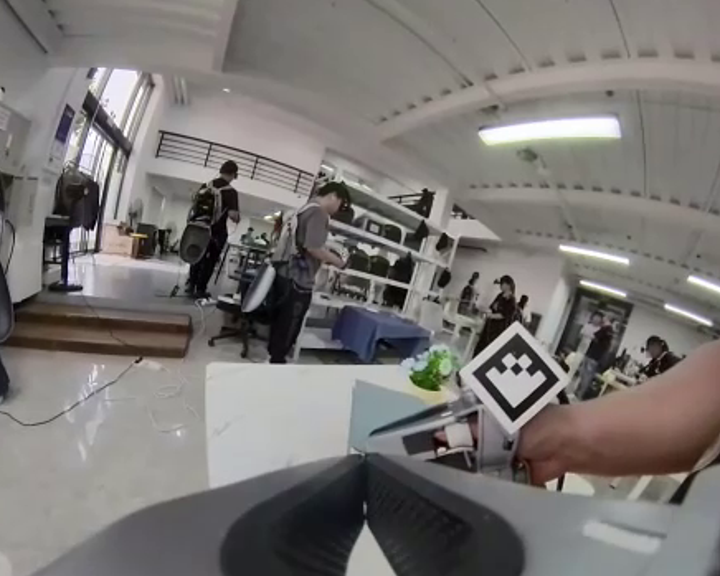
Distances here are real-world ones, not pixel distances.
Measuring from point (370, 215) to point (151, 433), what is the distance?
2.701 meters

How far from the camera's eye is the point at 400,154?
3297 millimetres

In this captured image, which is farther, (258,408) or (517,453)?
(258,408)

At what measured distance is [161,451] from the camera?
2.883 ft

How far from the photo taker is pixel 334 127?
2.835 m

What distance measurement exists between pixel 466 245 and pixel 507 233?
1.016 m

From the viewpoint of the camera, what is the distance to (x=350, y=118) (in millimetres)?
2844

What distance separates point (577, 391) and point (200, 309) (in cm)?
591.8

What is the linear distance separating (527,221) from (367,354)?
4.213 m

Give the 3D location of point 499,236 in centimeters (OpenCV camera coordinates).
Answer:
(284.6, -112.7, 481.6)

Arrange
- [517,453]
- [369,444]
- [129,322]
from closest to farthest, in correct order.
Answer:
[517,453] → [369,444] → [129,322]

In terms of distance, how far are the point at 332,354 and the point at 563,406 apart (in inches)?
109.29

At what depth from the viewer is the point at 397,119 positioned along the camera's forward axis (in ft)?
8.867

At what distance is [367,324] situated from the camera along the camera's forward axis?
7.215 feet

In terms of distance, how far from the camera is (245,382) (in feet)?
1.646

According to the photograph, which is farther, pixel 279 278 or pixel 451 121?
pixel 451 121

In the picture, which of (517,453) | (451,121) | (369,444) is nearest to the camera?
(517,453)

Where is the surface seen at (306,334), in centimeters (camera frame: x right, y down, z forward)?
(-59.8, 50.5, 268.6)

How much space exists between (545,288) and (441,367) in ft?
18.069

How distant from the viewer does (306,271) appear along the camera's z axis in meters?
1.827

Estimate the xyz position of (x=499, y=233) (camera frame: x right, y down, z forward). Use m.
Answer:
(2.824, -1.186, 4.779)

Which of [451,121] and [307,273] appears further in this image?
[451,121]

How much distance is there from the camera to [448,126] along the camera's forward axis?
259.6 centimetres
